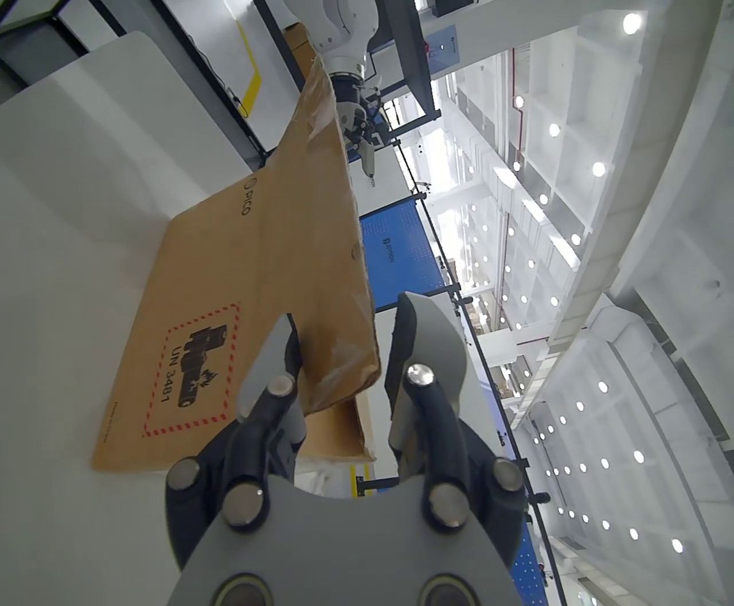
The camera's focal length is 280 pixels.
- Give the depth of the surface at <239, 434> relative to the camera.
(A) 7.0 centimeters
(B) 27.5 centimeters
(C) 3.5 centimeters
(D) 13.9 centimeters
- (A) 7.0 centimeters
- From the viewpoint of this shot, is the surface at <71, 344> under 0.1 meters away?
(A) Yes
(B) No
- (B) No
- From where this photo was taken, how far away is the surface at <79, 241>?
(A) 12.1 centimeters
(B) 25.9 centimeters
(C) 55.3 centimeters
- (B) 25.9 centimeters
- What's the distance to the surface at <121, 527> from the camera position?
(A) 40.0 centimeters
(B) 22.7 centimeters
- (B) 22.7 centimeters
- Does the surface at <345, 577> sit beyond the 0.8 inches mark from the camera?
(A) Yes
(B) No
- (A) Yes
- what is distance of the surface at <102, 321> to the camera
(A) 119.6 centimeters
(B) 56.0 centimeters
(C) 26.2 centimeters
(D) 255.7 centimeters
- (C) 26.2 centimeters
